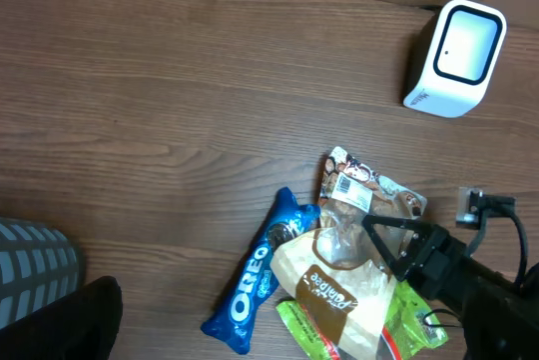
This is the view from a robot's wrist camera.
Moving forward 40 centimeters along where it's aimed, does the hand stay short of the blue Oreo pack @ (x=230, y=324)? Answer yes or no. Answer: No.
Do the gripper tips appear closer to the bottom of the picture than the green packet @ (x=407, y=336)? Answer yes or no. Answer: No.
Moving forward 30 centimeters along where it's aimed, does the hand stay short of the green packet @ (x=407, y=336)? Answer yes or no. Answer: No.
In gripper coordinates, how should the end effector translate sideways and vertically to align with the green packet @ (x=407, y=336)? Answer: Right 15.0 centimeters, down 27.9 centimeters.
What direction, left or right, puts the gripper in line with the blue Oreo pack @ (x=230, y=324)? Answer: Left.
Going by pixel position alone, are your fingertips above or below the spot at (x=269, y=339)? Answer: Above.
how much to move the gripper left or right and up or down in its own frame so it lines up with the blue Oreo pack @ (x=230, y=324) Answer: Left 6.4 centimeters, down 23.0 centimeters.
